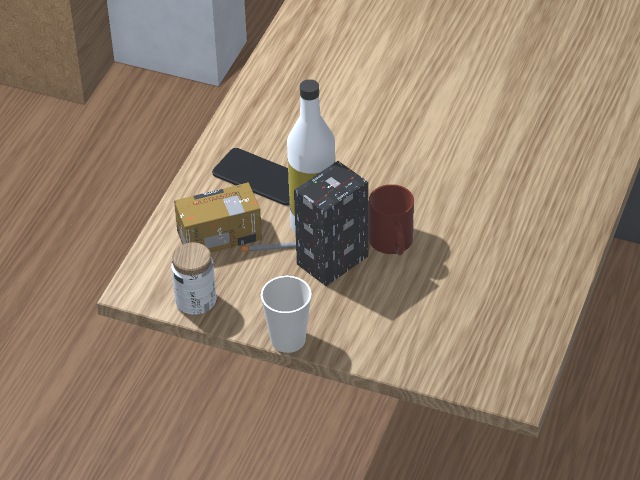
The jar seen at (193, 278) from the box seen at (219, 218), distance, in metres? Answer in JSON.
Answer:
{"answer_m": 0.15}
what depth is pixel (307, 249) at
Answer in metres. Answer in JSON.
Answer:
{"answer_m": 2.98}
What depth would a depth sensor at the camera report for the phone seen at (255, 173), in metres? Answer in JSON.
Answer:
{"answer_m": 3.17}
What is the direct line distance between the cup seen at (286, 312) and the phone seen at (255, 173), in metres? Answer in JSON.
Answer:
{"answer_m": 0.42}
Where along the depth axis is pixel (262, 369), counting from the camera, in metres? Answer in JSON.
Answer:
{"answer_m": 3.89}
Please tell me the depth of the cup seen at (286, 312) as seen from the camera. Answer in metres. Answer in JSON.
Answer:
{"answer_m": 2.82}
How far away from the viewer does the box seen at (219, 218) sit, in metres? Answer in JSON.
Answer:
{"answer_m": 3.00}
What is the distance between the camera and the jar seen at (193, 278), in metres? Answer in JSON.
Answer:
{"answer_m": 2.89}
